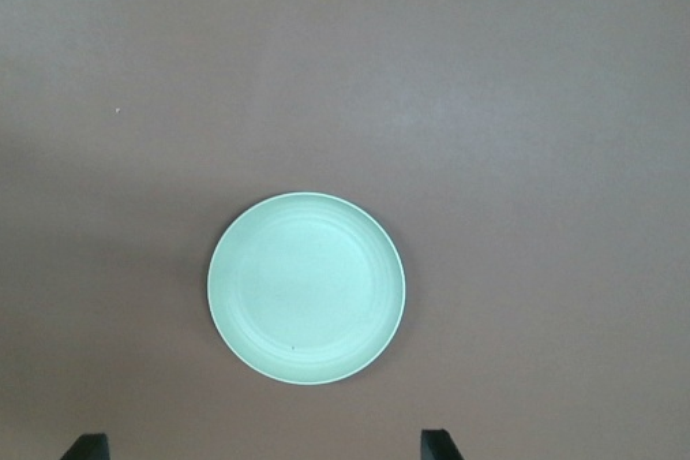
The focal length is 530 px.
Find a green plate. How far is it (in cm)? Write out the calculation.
Location: (304, 287)
Opposite edges: (237, 219), (375, 357)
Size in the image = sqrt((375 - 237)**2 + (357 - 219)**2) = 195 px
Actual size ~ 22.4 cm
Depth = focal length * actual size / size in the image = 530 * 22.4 / 195 = 60.9 cm
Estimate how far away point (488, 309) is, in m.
0.611
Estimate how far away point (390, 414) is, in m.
0.645
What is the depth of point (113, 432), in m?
0.682
